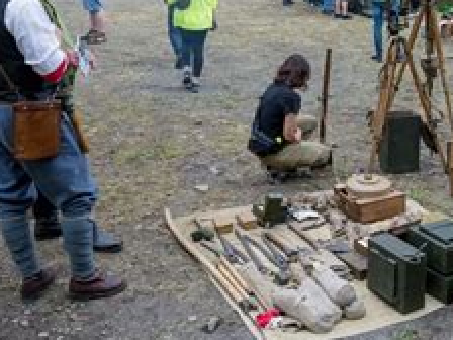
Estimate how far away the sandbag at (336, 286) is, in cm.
392.6
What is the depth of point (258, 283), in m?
4.223
